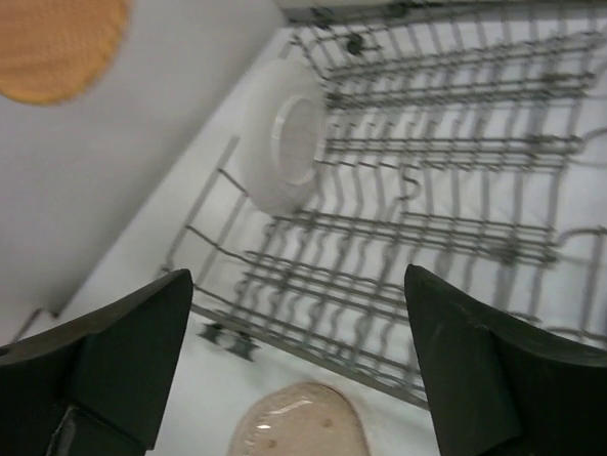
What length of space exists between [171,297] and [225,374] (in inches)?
14.36

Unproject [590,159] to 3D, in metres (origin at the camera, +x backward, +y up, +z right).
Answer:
(-0.370, 0.064, 0.269)

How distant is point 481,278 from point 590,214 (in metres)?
0.108

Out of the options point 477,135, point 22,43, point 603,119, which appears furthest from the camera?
point 477,135

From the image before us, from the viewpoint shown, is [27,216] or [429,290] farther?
[27,216]

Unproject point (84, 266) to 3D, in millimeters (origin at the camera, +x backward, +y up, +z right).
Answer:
(-734, -70, -395)

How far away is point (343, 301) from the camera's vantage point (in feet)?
1.391

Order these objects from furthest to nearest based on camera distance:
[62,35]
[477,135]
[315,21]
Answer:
[315,21] → [477,135] → [62,35]

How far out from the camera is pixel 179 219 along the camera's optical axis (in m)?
0.656

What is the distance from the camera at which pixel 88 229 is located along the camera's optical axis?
0.717m

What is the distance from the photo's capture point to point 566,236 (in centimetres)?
34.7

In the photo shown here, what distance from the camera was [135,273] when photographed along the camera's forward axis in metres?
0.646

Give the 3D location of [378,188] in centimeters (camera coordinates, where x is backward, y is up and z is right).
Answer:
(-48.2, 4.8, 8.9)

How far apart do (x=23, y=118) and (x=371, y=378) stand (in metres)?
0.617

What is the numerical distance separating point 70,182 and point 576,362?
2.474 ft

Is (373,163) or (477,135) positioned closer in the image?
(477,135)

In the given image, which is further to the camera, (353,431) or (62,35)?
(353,431)

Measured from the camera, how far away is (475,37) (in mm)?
520

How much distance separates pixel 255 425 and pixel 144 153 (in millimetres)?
535

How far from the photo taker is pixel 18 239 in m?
0.650

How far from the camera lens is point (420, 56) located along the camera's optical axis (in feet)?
1.808

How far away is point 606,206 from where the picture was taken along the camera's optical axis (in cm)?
34.3

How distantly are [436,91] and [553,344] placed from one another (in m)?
0.493
